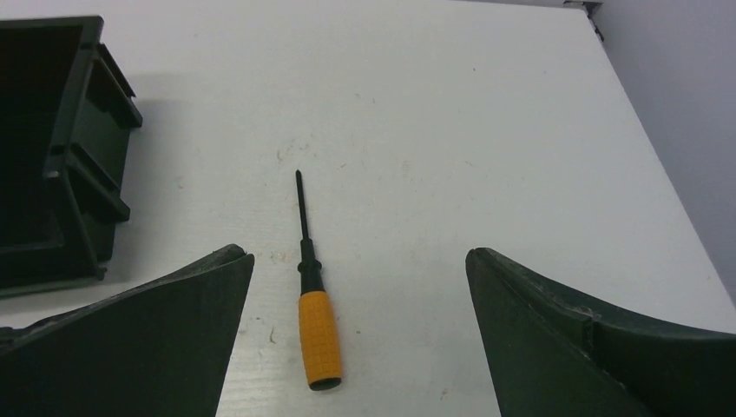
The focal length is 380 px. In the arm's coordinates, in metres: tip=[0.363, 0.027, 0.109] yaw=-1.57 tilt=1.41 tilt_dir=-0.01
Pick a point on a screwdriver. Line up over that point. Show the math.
Screwdriver: at (318, 329)
Where the gripper would land: (349, 324)
Offset right in the image ≈ -0.018 m
Offset up in the image ≈ -0.009 m
Image right, in the arm's axes = (cos(yaw), sin(yaw)) = (cos(-1.57), sin(-1.57)) = (0.001, -1.000)
Image up, in the arm's axes = (-sin(yaw), cos(yaw)) = (1.000, 0.001)
Move = offset right × image right + offset up × image up = -0.018 × (0.001, -1.000) + (-0.009) × (1.000, 0.001) = (-0.009, 0.018) m
Target = tip + move = (0.363, 0.027) + (-0.009, 0.018) = (0.354, 0.045) m
Length of the move = √((-0.009)² + 0.018²) = 0.02012 m
Lined up before the move (within 0.02 m)? 0.02012 ≥ 0.02, so no
